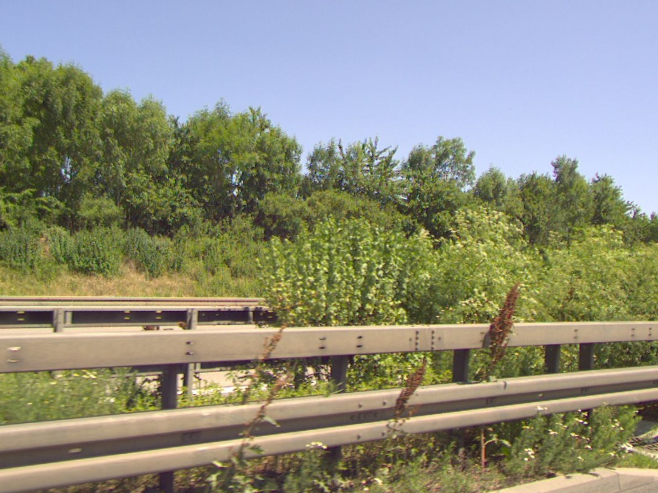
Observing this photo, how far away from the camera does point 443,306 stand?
661 centimetres

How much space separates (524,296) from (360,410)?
158 inches

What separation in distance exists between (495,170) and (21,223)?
35149mm

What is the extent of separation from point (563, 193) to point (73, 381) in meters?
56.4

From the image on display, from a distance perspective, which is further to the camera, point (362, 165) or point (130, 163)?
point (362, 165)

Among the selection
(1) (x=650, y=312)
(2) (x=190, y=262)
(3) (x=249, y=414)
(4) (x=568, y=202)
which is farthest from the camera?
(4) (x=568, y=202)

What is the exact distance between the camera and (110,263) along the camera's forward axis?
2698 cm

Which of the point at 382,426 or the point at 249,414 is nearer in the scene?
the point at 249,414

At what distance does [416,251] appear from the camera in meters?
7.53

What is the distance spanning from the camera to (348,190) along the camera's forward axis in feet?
142

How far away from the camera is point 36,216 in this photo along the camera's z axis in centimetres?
2779

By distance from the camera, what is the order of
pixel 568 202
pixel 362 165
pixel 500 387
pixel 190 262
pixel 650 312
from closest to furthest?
pixel 500 387, pixel 650 312, pixel 190 262, pixel 362 165, pixel 568 202

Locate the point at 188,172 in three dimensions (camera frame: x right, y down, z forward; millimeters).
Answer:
(-7584, -3835, 33131)

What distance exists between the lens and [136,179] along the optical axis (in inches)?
1189

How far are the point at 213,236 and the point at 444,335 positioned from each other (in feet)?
89.9

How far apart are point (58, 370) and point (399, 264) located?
4.23 meters

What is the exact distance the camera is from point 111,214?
29787 millimetres

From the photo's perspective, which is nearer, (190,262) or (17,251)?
(17,251)

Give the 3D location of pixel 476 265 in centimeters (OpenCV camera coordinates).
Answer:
(162, 22, 738)

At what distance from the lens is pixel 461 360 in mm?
6454

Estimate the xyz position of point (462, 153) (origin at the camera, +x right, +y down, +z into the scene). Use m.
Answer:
(9.01, -6.15, 45.74)

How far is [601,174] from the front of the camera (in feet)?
211

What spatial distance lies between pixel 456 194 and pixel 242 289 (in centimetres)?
2063
